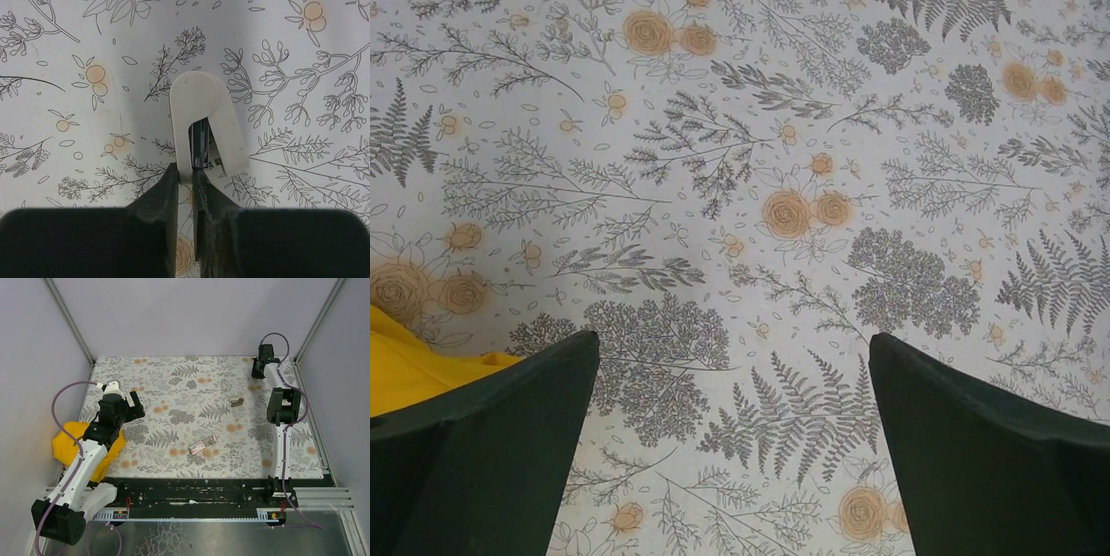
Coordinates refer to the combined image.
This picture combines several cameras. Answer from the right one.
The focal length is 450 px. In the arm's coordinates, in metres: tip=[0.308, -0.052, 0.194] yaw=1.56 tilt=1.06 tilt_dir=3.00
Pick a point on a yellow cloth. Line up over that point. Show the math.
Yellow cloth: at (406, 360)
Where the gripper would land: (677, 351)
Gap right in the image ~ -0.142 m
Gap up in the image ~ -0.008 m
Image right, in the arm's axes = (cos(yaw), sin(yaw)) = (cos(1.56), sin(1.56)) = (0.011, 1.000)
Image up, in the arm's axes = (-sin(yaw), cos(yaw)) = (-1.000, 0.011)
Move = gap right * image right + gap up * image up = -0.142 * (0.011, 1.000) + (-0.008) * (-1.000, 0.011) = (0.006, -0.142) m
Target = tip + move = (0.308, -0.052) + (0.006, -0.142) = (0.314, -0.194) m
Distance to move = sqrt(0.006**2 + (-0.142)**2) = 0.142 m
Lined up already (within 0.02 m)? 0.142 >= 0.02, so no
